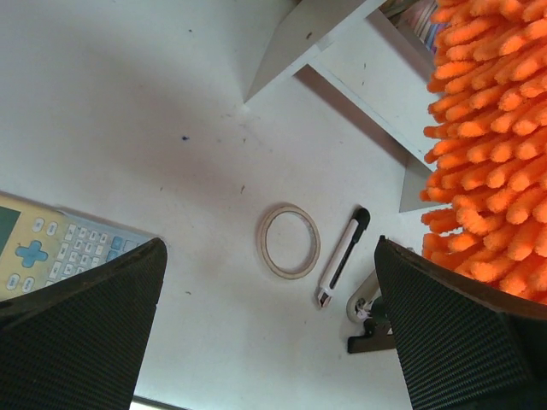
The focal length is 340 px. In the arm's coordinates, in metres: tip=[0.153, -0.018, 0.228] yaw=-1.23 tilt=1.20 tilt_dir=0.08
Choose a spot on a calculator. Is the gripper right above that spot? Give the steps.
Calculator: at (49, 245)
Where the gripper would land: (144, 268)
Offset right in the picture ≈ -0.080 m
Offset up in the picture ≈ 0.016 m
Picture right, in the arm's axes = (cos(yaw), sin(yaw)) = (cos(-1.23), sin(-1.23)) = (0.334, -0.942)
Picture up, in the arm's axes = (-sin(yaw), cos(yaw)) = (0.942, 0.334)
Move = offset right * picture right + offset up * picture up = -0.080 * (0.334, -0.942) + 0.016 * (0.942, 0.334) = (-0.012, 0.081) m
Target = tip + move = (0.153, -0.018) + (-0.012, 0.081) = (0.141, 0.063) m
Distance to move = sqrt((-0.012)^2 + 0.081^2) = 0.082 m
Lined up (within 0.02 m)? 0.082 >= 0.02, so no
